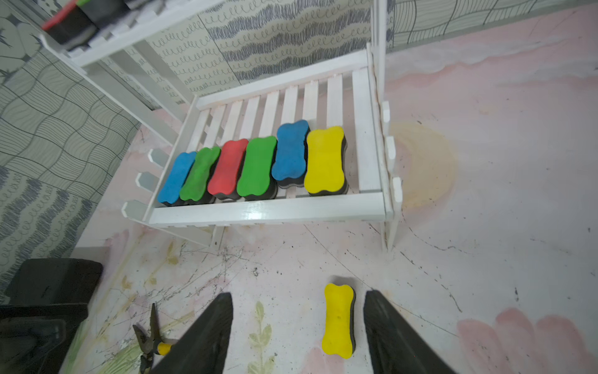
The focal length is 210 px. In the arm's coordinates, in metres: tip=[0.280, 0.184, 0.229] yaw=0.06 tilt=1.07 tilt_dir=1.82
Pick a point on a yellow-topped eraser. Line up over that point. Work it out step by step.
Yellow-topped eraser: at (339, 339)
Spot straight below the gripper: (351, 318)
Offset right in the picture ≈ -0.016 m
Offset up in the picture ≈ -0.020 m
Picture right, in the arm's axes = (cos(yaw), sin(yaw)) = (cos(0.06), sin(0.06)) = (0.998, 0.060)
Picture up, in the arm's axes = (-sin(yaw), cos(yaw)) = (-0.060, 0.998)
Move = offset right · picture right + offset up · picture up = -0.016 · (0.998, 0.060) + (-0.020) · (-0.060, 0.998) = (-0.015, -0.021) m
Goal = tip + move = (0.280, 0.184) + (-0.015, -0.021) = (0.265, 0.163) m
Length of the move = √((-0.015)² + (-0.021)²) = 0.026 m
Lined up before moving (within 0.02 m)? 0.026 ≥ 0.02, so no
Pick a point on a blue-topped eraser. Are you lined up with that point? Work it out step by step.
Blue-topped eraser: at (183, 162)
Spot straight below the gripper: (351, 318)
Offset right in the picture ≈ -0.180 m
Offset up in the picture ≈ 0.161 m
Picture right, in the arm's axes = (cos(yaw), sin(yaw)) = (cos(0.06), sin(0.06)) = (0.998, 0.060)
Picture up, in the arm's axes = (-sin(yaw), cos(yaw)) = (-0.060, 0.998)
Move = offset right · picture right + offset up · picture up = -0.180 · (0.998, 0.060) + 0.161 · (-0.060, 0.998) = (-0.189, 0.150) m
Goal = tip + move = (0.280, 0.184) + (-0.189, 0.150) = (0.091, 0.334) m
Length of the move = √((-0.189)² + 0.150²) = 0.241 m
Lined up (within 0.02 m)? 0.241 ≥ 0.02, so no
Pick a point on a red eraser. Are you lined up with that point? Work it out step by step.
Red eraser: at (223, 182)
Spot straight below the gripper: (351, 318)
Offset right in the picture ≈ -0.108 m
Offset up in the picture ≈ 0.118 m
Picture right, in the arm's axes = (cos(yaw), sin(yaw)) = (cos(0.06), sin(0.06)) = (0.998, 0.060)
Picture up, in the arm's axes = (-sin(yaw), cos(yaw)) = (-0.060, 0.998)
Move = offset right · picture right + offset up · picture up = -0.108 · (0.998, 0.060) + 0.118 · (-0.060, 0.998) = (-0.115, 0.111) m
Goal = tip + move = (0.280, 0.184) + (-0.115, 0.111) = (0.165, 0.295) m
Length of the move = √((-0.115)² + 0.111²) = 0.160 m
Lined up (within 0.02 m)? 0.160 ≥ 0.02, so no
